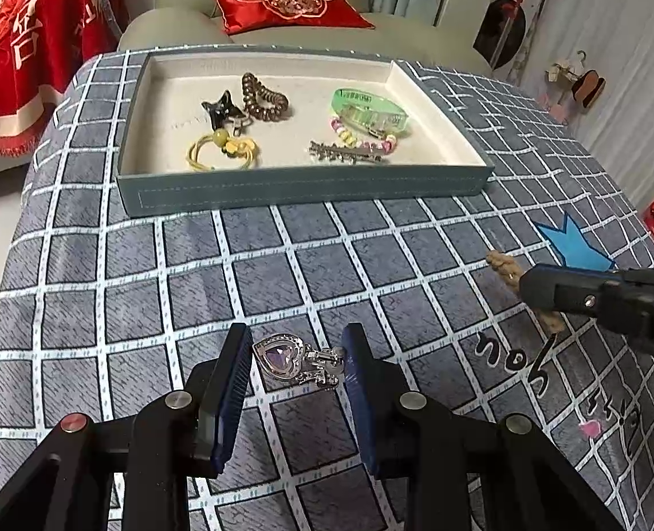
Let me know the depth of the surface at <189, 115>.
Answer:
Around 27.4 centimetres
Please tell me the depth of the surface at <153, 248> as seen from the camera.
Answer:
Around 19.6 centimetres
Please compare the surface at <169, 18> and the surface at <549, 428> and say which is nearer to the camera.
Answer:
The surface at <549, 428>
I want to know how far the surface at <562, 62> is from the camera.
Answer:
Around 165.2 centimetres
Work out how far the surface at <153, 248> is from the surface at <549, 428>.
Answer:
Around 27.8 centimetres
